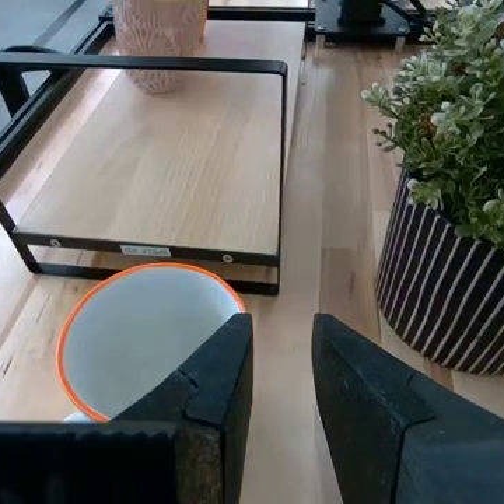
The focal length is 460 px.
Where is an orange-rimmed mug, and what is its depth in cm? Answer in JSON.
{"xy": [154, 310], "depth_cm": 24.1}
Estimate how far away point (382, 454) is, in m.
0.065
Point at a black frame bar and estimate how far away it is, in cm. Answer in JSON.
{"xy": [24, 62], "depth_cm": 23.5}
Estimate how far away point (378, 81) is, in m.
0.564
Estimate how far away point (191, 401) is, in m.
0.064
